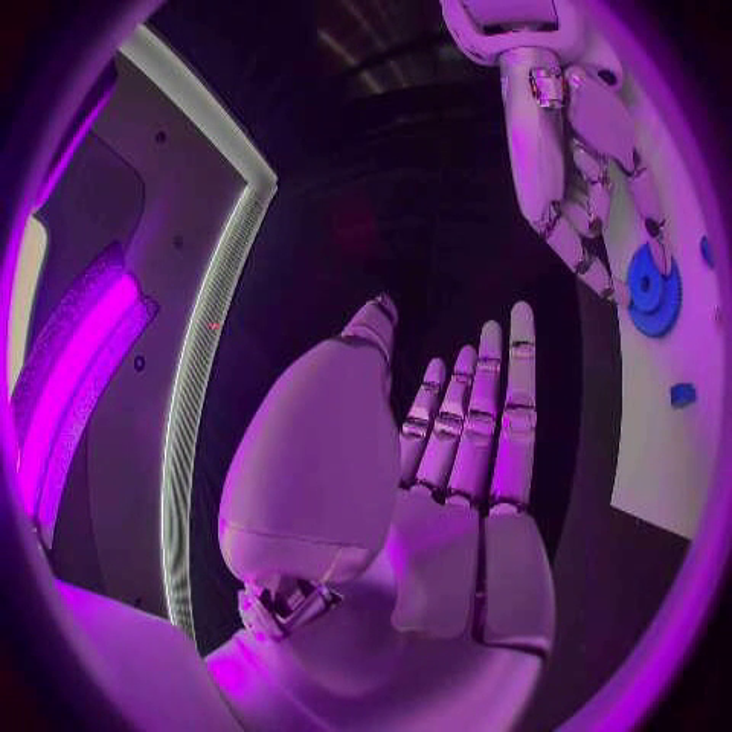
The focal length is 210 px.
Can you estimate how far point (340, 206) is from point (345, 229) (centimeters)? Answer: 17.6 cm
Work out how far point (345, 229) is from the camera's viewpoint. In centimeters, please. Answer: 89.7 cm
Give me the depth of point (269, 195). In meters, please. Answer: 1.386 m
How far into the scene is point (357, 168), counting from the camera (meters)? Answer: 1.027 m
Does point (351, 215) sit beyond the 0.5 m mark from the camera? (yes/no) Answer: yes
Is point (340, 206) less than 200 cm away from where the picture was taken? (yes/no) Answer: yes
